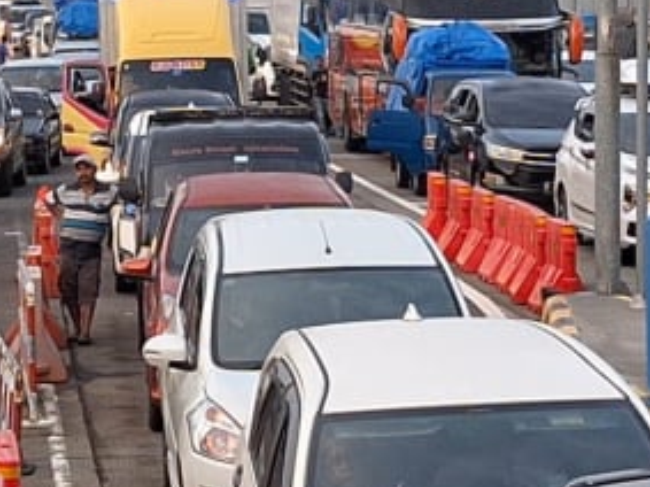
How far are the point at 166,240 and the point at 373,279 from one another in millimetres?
4490

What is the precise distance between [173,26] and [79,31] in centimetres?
2477

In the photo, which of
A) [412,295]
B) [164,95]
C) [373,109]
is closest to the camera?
[412,295]

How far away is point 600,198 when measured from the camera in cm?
2278

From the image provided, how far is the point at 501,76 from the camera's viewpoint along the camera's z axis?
3640cm

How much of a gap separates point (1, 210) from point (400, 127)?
6.03m

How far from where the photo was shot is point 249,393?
12409 millimetres

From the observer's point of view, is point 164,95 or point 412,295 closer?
point 412,295

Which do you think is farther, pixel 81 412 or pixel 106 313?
pixel 106 313

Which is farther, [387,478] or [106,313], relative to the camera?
[106,313]

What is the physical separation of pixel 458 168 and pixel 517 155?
2.58 metres

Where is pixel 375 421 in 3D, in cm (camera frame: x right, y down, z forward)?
(18, 62, 903)

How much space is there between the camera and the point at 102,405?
18.5 m

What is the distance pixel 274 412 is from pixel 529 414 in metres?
1.15

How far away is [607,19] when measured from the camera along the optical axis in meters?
22.6

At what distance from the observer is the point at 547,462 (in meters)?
8.85

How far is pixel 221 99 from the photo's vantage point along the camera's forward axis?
105ft

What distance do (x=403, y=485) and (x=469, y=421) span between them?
0.37 m

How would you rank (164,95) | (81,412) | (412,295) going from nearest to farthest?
(412,295)
(81,412)
(164,95)

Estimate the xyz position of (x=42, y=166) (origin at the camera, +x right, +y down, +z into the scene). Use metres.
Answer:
(-4.81, -1.31, 43.86)

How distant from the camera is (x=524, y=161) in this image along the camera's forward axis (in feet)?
104

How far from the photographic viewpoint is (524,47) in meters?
42.0

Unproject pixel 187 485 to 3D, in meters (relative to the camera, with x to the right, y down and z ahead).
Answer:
(-0.66, 1.15, 12.29)
